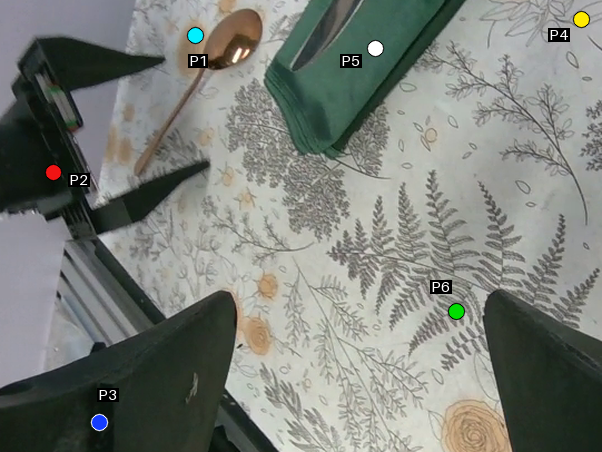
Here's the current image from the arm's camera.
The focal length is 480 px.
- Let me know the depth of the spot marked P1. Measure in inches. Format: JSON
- {"result_in": 16.4}
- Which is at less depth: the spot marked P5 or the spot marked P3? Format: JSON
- {"result": "spot marked P3"}
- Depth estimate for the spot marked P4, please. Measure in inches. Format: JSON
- {"result_in": 7.8}
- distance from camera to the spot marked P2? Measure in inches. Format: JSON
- {"result_in": 13.8}
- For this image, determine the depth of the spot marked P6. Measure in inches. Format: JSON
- {"result_in": 9.5}
